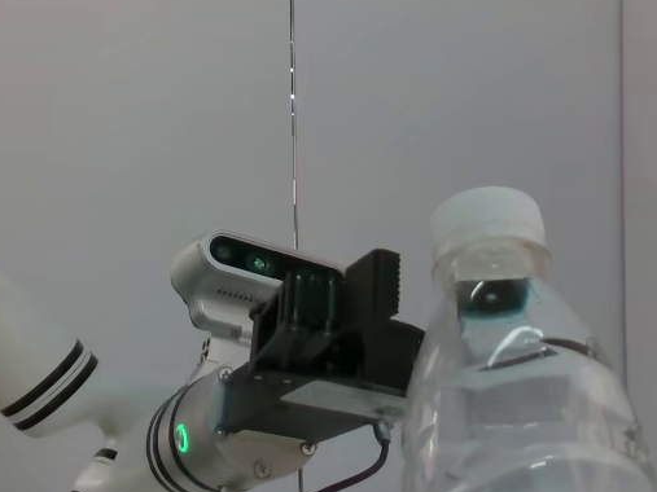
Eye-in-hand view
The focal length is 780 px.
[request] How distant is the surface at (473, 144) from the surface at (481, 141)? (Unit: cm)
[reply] 1 cm
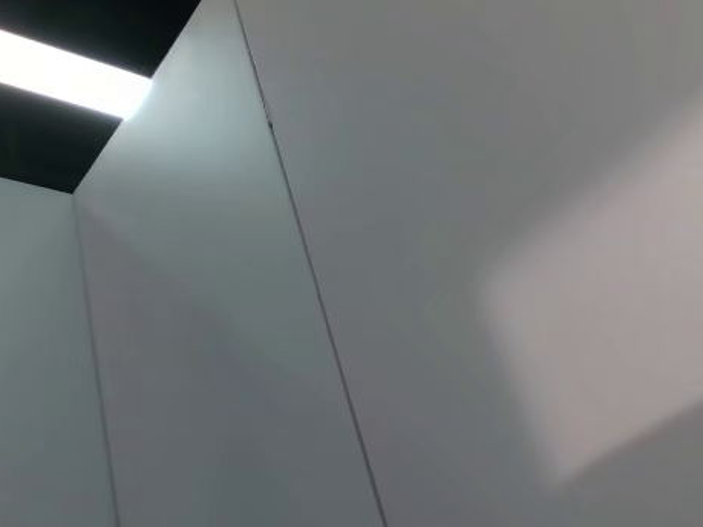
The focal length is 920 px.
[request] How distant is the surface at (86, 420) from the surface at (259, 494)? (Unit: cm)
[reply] 32 cm
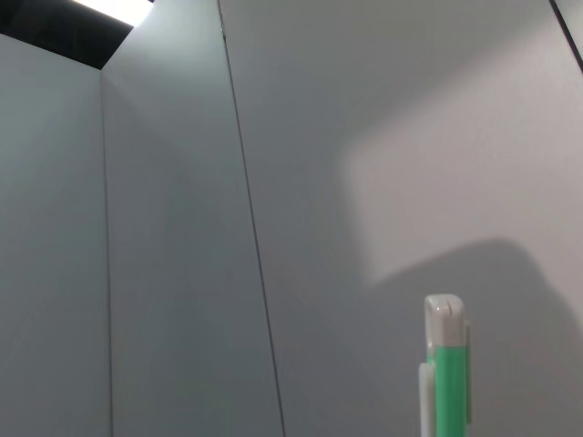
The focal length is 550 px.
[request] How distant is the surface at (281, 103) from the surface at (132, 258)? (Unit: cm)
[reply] 42 cm
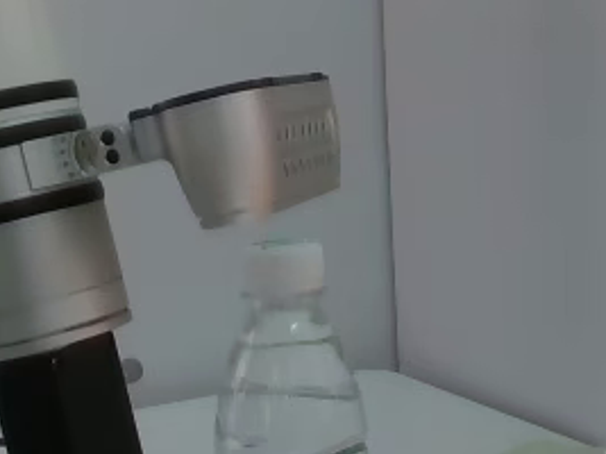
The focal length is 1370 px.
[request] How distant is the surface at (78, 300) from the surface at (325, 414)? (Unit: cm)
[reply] 13 cm
